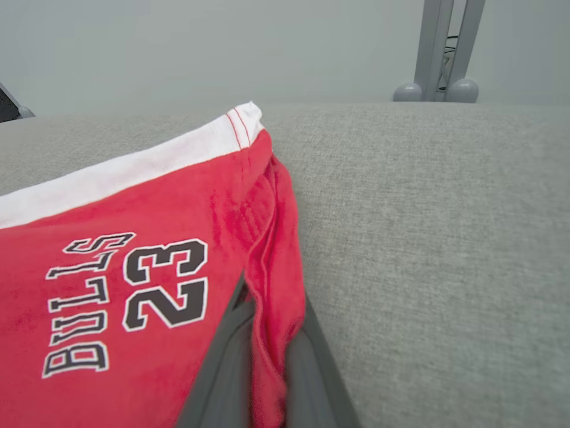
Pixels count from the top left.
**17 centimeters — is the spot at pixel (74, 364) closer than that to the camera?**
yes

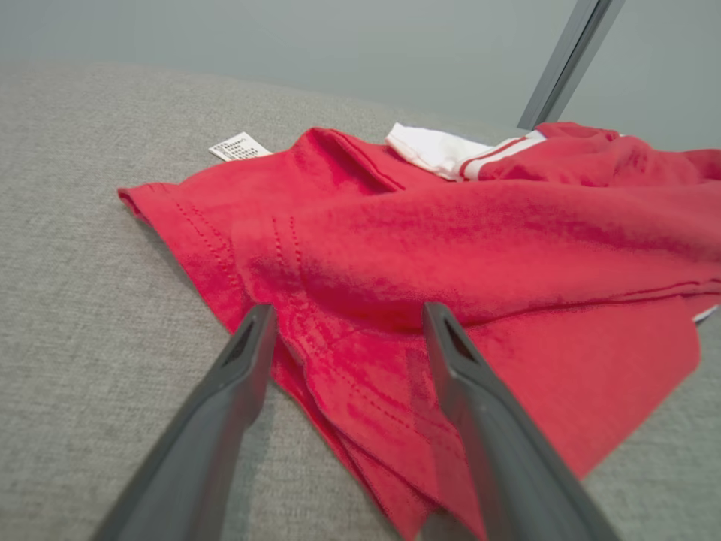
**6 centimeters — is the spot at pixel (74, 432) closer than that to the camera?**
no

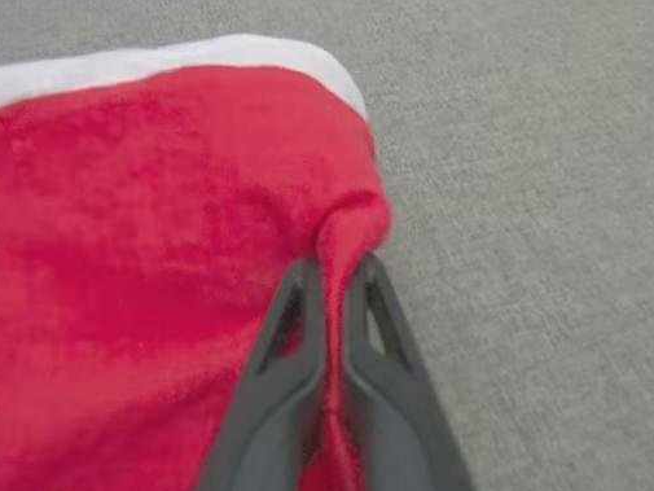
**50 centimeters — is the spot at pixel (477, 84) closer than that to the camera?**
yes

